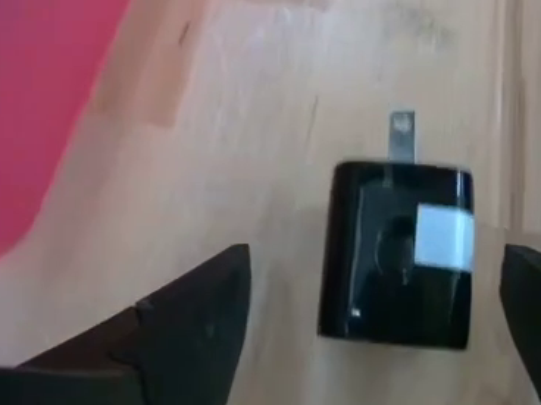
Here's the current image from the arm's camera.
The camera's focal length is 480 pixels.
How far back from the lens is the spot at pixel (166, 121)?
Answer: I'd estimate 15.1 cm.
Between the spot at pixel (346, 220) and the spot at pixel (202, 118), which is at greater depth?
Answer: It would be the spot at pixel (202, 118).
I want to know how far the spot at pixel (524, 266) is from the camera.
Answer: The spot at pixel (524, 266) sits about 9.0 cm away.
